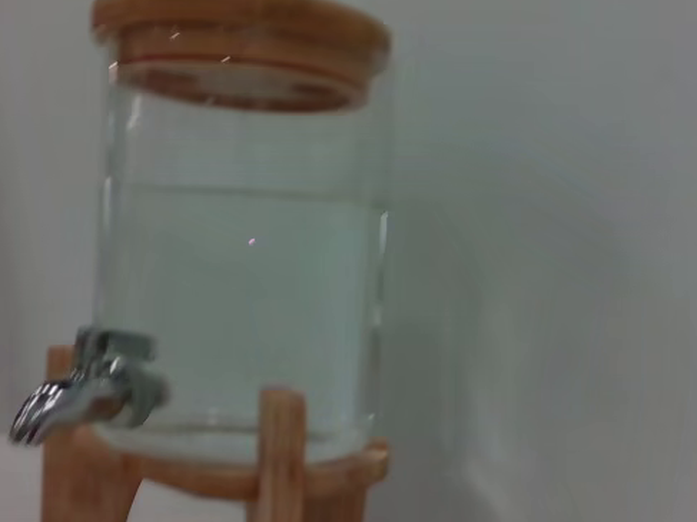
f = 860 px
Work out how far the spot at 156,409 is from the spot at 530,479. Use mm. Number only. 225
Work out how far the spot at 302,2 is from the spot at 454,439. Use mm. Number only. 288
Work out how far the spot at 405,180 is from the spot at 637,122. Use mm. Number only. 159
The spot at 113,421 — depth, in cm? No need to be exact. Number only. 40
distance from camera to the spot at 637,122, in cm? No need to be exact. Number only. 46
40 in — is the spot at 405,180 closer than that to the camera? yes
